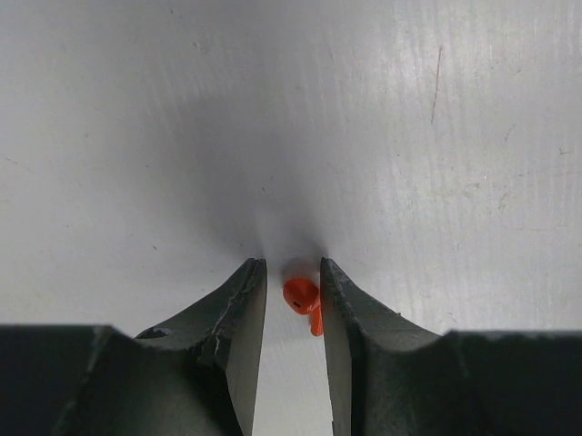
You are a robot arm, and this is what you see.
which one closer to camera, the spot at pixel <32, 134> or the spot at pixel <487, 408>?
The spot at pixel <487, 408> is closer.
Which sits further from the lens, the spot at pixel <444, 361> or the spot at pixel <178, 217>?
The spot at pixel <178, 217>, by depth.
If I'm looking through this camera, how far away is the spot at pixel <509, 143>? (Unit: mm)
It's about 123 mm away.
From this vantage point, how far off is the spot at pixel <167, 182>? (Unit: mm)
Roughly 138 mm from the viewpoint.
